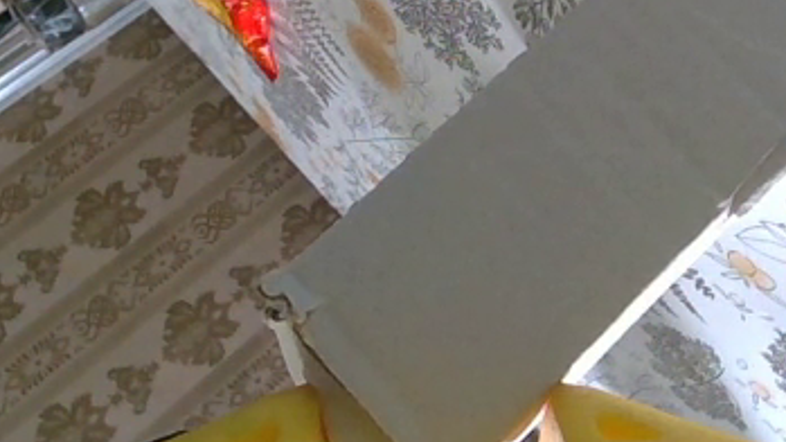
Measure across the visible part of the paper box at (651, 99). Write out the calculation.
Real size ≈ 2.8 cm
Edges: (567, 15), (749, 197)
Size in pixels = √((749 - 567)² + (197 - 15)²) = 257 px
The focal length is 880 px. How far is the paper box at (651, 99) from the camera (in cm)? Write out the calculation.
Distance from the camera = focal length × real size / size in pixels = 880 × 2.8 / 257 = 9.6 cm
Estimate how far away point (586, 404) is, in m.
0.084
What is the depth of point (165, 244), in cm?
82.5
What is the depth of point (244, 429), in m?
0.080
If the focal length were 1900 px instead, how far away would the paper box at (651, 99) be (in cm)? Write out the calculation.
Distance from the camera = focal length × real size / size in pixels = 1900 × 2.8 / 257 = 20.7 cm
